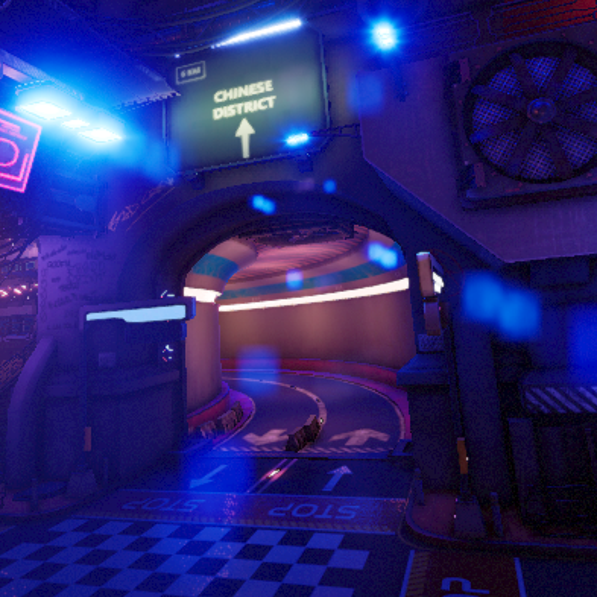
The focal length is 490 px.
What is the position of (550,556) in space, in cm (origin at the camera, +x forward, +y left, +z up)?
(1307, -634, -631)

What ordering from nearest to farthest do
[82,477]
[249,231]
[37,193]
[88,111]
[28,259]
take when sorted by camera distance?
1. [88,111]
2. [37,193]
3. [82,477]
4. [249,231]
5. [28,259]

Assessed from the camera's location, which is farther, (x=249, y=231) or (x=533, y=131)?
(x=249, y=231)

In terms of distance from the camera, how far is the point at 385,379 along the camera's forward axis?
42.6m

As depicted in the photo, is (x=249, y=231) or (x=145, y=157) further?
(x=249, y=231)

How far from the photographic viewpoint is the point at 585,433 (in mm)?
13822

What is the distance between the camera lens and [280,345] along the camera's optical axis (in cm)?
6198

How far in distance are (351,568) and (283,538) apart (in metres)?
2.76

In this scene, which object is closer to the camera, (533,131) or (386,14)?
(533,131)

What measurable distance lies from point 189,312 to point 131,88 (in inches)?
365

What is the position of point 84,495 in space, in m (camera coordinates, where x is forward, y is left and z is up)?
(20.25, 8.14, -7.31)

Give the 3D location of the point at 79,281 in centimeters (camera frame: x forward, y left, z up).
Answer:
(2348, 1030, 97)

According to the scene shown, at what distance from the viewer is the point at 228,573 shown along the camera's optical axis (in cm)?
1385

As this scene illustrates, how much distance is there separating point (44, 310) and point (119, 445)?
7551 millimetres

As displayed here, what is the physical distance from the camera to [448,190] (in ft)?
42.7

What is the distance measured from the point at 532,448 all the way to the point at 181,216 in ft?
55.5

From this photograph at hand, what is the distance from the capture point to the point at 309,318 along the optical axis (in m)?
57.5

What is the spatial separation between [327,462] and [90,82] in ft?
60.8

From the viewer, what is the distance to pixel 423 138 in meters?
13.2

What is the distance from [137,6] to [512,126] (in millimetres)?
24037

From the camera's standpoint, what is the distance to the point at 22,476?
72.7 feet

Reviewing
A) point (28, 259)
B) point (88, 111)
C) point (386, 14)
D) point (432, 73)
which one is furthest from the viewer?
point (28, 259)

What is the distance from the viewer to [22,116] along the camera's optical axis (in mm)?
17337
